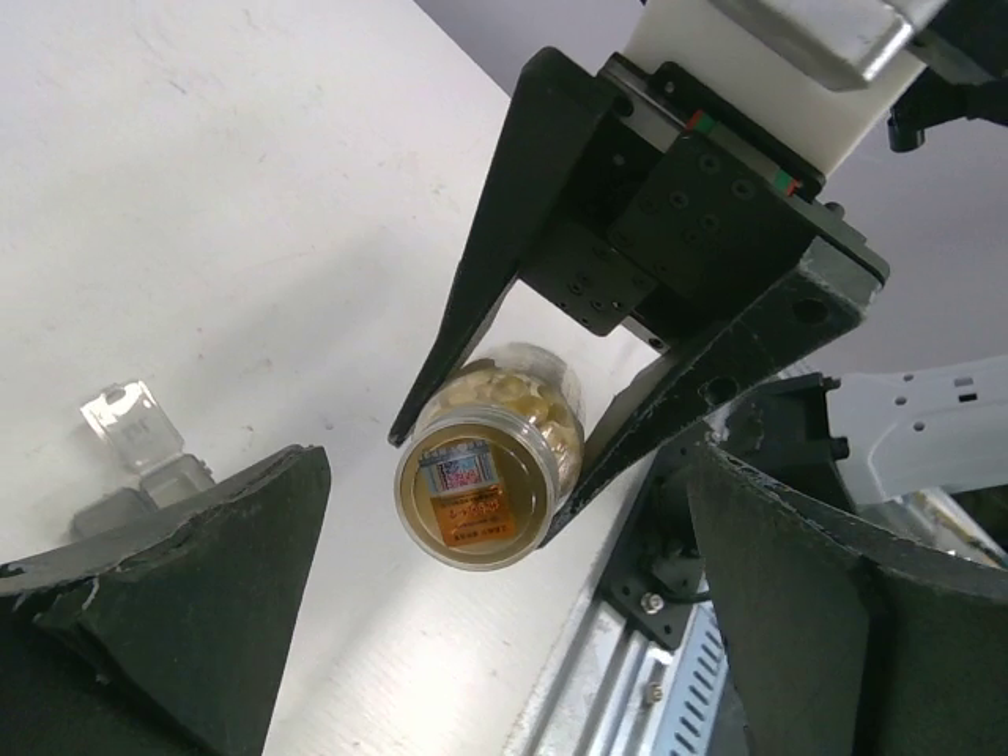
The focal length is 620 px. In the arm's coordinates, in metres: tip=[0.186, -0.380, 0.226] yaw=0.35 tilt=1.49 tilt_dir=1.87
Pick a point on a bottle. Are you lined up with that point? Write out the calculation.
Bottle: at (492, 457)
Spot straight below the gripper: (505, 458)
Gap right in the picture ≈ -0.005 m
Gap up in the picture ≈ -0.001 m
Picture right, in the arm's axes = (cos(yaw), sin(yaw)) = (cos(0.35), sin(0.35)) = (0.939, 0.343)
Picture up, in the arm's axes = (-sin(yaw), cos(yaw)) = (-0.343, 0.939)
Move = gap right * picture right + gap up * picture up = -0.005 * (0.939, 0.343) + (-0.001) * (-0.343, 0.939) = (-0.004, -0.003) m
Target = tip + move = (0.186, -0.380) + (-0.004, -0.003) = (0.182, -0.383) m
Length of the move = sqrt((-0.004)^2 + (-0.003)^2) = 0.005 m
Lined up (within 0.02 m)? 0.005 < 0.02, so yes
